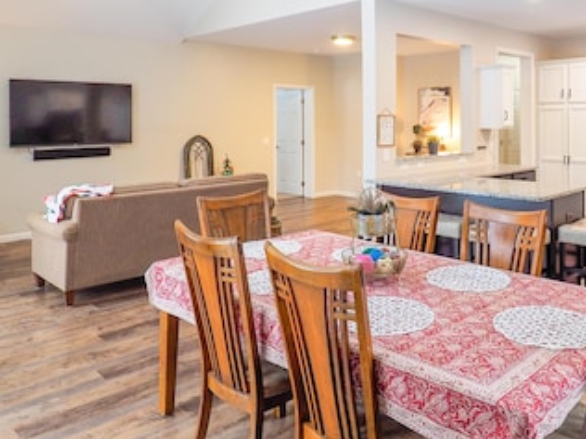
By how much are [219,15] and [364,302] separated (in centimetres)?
686

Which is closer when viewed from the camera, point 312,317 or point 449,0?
point 312,317

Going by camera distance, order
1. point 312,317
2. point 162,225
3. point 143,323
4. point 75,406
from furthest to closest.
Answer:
1. point 162,225
2. point 143,323
3. point 75,406
4. point 312,317

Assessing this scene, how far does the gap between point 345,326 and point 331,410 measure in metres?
0.31

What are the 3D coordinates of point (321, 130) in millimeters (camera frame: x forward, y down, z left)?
(10233, -1564, -542)

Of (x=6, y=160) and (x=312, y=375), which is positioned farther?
(x=6, y=160)

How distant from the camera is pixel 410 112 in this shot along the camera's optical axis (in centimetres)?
964

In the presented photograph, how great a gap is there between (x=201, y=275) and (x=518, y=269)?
1370 mm

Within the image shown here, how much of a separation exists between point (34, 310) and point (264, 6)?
4098mm

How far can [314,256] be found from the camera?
2.73 metres

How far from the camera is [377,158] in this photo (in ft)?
17.9

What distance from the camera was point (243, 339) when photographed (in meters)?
2.23

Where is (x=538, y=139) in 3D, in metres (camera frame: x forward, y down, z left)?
(7.40, -1.07, -3.30)

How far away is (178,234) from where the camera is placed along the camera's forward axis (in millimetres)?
2280

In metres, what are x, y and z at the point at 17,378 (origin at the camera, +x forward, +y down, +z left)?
(3.48, 0.86, 1.46)

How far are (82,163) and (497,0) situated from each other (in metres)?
5.55

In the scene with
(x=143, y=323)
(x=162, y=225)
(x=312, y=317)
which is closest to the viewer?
(x=312, y=317)

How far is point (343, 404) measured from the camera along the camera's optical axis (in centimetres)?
167

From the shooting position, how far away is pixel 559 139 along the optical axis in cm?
717

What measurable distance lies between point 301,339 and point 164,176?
287 inches

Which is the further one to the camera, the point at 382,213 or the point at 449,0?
the point at 449,0

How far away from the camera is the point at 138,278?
5.30m
